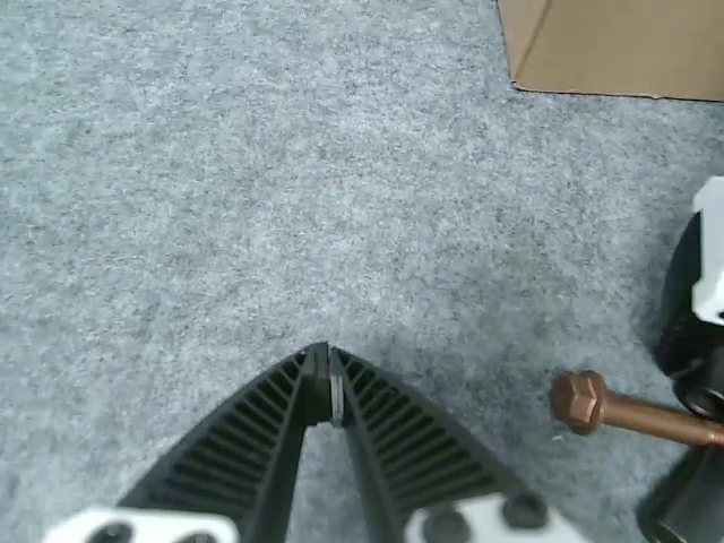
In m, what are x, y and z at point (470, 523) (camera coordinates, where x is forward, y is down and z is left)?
(0.072, 0.035, -0.015)

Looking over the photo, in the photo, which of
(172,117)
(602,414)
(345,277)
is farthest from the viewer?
(172,117)

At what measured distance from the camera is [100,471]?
15.2cm

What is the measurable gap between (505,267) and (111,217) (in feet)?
0.480

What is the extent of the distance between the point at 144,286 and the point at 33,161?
0.071 meters

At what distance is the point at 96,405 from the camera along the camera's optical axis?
0.160 m

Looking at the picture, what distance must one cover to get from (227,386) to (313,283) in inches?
1.79

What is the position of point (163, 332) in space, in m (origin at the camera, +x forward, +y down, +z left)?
(0.171, 0.020, 0.066)

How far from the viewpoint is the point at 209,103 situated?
21.2 cm

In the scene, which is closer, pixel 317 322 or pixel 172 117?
pixel 317 322

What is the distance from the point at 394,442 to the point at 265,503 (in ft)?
0.078

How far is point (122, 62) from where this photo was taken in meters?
0.219

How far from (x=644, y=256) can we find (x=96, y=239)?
20.4 centimetres

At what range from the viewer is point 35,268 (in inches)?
6.98

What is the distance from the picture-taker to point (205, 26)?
0.758ft

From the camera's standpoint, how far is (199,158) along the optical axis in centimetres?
20.1

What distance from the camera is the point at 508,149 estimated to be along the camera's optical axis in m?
0.215

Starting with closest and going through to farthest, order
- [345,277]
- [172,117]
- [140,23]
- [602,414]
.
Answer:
[602,414] → [345,277] → [172,117] → [140,23]

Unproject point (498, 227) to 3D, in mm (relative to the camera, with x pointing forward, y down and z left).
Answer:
(198, -17, -54)

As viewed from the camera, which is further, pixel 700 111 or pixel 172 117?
pixel 700 111

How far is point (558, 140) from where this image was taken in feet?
0.719

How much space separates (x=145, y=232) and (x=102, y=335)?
0.040 m

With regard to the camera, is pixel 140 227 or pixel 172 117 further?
pixel 172 117
